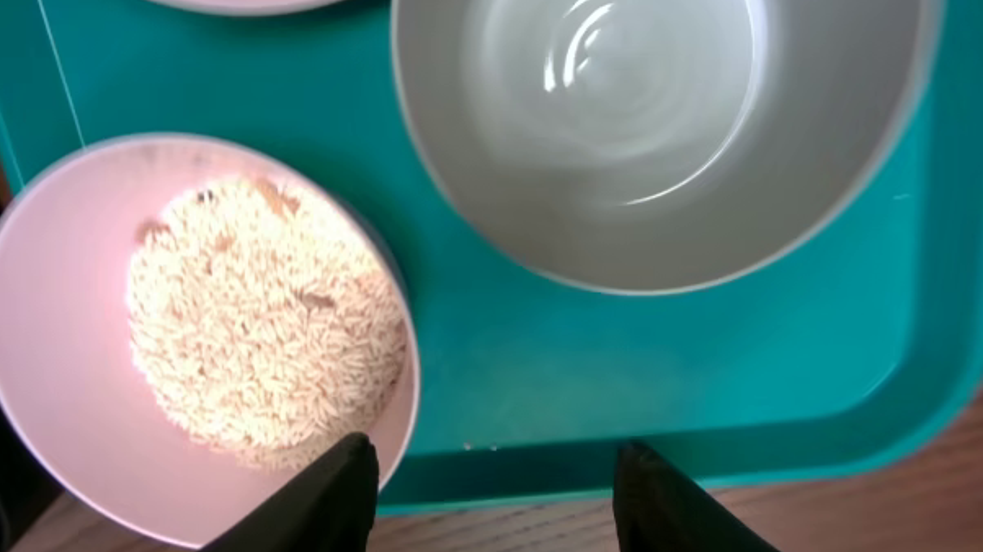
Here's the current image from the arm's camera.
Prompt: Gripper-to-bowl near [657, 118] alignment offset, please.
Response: About 50 millimeters right and 43 millimeters up.

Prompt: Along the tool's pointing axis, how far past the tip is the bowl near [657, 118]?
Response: Close to 98 millimeters.

